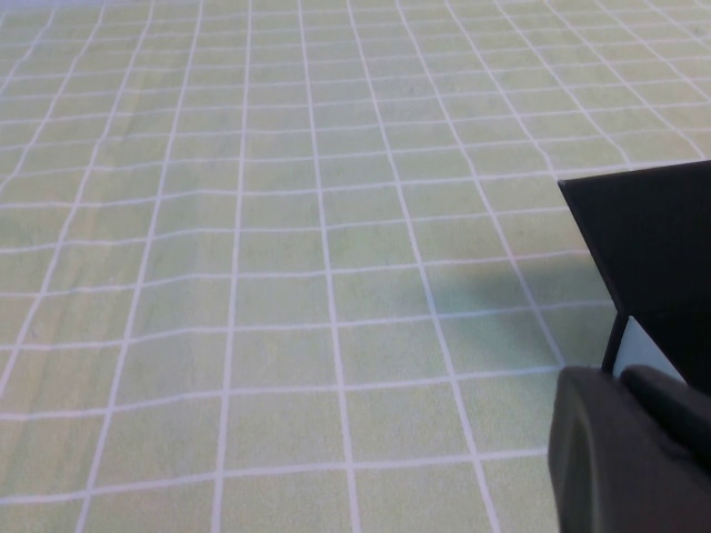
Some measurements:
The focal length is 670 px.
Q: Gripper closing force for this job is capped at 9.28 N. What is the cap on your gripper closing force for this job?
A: 9.28 N
Q: Would you say the spot at pixel 378,173 is behind the spot at pixel 87,109, depth-wise, from the camera's view?
A: no
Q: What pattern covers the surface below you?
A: A grid of pale lines
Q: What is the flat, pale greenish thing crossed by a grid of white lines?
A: A gridded mat or tiled surface
Q: How much distance separates the camera from the spot at pixel 688,89?
A: The camera is 50.2 centimetres from the spot at pixel 688,89.
Q: hey which is further back, the spot located at 657,255 or the spot at pixel 421,131
A: The spot at pixel 421,131 lies farther out.
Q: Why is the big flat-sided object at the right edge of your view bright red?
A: It isn't red; the big flat-sided object at the right edge is black.
Q: Estimate how far from the lens the spot at pixel 388,240 is.
A: It's roughly 37.7 centimetres from the lens.
